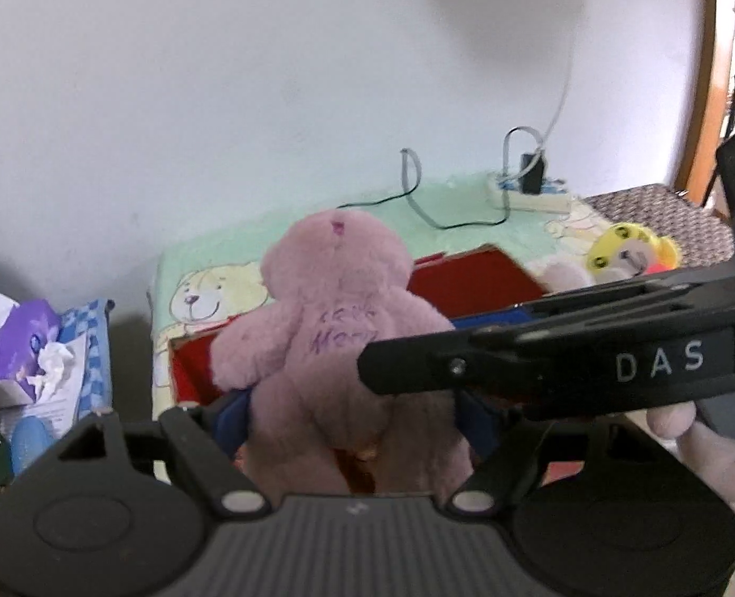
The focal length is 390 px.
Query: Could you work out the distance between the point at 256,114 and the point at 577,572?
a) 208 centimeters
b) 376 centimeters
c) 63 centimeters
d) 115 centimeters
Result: c
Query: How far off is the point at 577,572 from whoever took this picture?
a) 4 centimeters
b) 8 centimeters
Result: a
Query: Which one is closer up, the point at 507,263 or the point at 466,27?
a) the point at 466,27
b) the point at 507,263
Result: b
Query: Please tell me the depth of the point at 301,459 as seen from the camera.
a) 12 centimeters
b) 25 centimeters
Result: a
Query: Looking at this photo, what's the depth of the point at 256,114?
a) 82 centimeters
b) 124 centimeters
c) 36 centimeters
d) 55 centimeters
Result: d
